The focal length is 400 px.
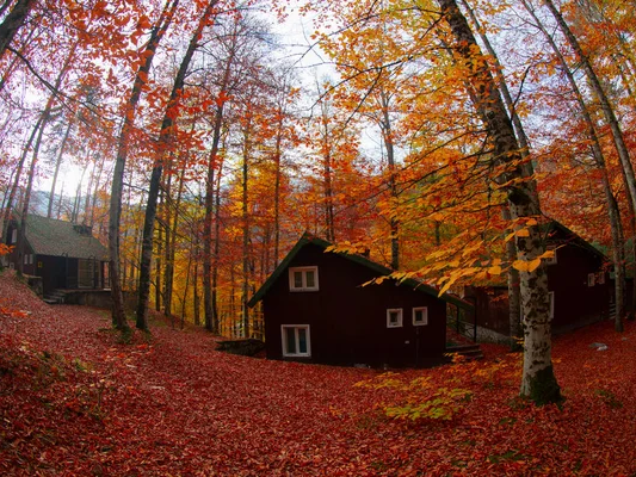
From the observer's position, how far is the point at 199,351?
15050 mm

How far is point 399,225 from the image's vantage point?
5.43m

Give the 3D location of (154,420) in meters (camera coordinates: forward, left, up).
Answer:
(7.37, 2.93, -3.26)

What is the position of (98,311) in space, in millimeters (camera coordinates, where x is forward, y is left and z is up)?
(24831, 13181, -4414)

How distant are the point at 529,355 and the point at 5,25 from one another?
9201 mm

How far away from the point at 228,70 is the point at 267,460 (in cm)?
1140

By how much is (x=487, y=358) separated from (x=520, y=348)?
4739 mm

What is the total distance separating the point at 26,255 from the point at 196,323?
13.9m

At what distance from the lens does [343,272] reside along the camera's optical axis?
18.6 m

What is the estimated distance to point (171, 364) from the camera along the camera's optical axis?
11857 mm

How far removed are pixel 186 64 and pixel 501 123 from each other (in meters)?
11.1

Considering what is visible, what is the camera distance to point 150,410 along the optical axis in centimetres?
777

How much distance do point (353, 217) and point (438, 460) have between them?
155 inches

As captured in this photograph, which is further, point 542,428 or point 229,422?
point 229,422

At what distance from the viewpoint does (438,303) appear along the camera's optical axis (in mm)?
18660

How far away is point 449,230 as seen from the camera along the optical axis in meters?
26.2

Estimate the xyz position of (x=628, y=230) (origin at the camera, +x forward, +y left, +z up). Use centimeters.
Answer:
(2251, -1771, 44)

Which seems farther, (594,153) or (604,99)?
(594,153)

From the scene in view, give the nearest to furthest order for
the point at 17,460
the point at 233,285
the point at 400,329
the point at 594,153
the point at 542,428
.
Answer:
the point at 17,460 < the point at 542,428 < the point at 594,153 < the point at 400,329 < the point at 233,285

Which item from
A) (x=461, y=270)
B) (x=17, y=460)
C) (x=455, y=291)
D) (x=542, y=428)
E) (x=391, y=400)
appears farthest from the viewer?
(x=455, y=291)

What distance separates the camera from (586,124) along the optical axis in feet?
49.9

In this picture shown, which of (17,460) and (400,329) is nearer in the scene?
(17,460)

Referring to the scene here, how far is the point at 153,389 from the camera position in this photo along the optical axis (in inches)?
355
